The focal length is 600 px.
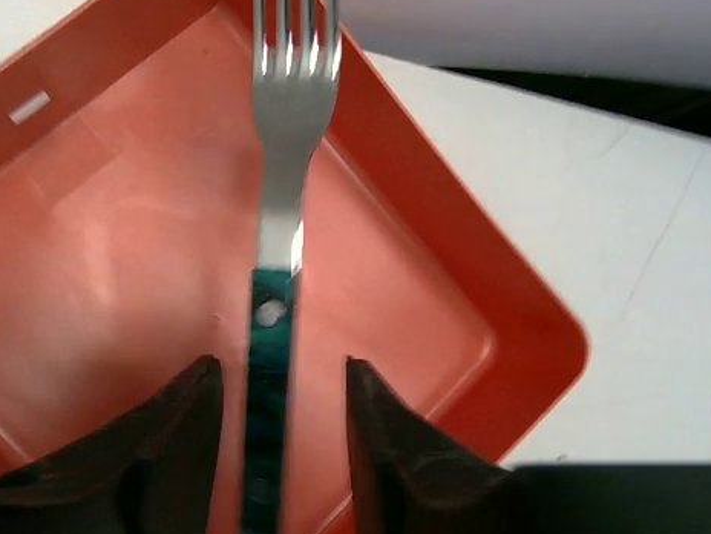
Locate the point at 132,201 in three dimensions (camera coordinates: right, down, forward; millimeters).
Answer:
(-86, -25, 228)

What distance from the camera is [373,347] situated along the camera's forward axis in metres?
0.254

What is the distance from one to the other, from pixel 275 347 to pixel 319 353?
11.9 centimetres

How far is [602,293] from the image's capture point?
297mm

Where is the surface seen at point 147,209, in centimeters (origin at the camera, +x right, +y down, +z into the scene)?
(-8.1, -2.2, 23.0)

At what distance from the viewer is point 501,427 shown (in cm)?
22.3

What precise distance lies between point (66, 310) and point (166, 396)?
13.0 cm

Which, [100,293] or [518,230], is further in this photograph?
[518,230]

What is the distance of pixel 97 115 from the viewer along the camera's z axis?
0.745 ft

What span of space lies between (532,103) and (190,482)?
0.252m

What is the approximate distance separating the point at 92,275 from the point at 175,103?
0.247 ft

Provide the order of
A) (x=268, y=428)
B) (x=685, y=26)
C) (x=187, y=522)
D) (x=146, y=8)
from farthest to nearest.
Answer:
(x=685, y=26), (x=146, y=8), (x=268, y=428), (x=187, y=522)

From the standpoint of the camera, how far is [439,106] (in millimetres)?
280

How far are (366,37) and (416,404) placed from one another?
0.535 ft

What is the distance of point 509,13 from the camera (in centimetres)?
26.7

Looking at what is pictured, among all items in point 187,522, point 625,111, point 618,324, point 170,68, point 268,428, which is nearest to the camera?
point 187,522

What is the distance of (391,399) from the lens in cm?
11.2

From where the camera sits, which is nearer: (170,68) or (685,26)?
(170,68)

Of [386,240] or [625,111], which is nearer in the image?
[386,240]

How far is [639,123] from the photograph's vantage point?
1.041ft

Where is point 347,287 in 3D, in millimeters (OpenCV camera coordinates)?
(-4, 9, 252)

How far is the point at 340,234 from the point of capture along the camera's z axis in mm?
254
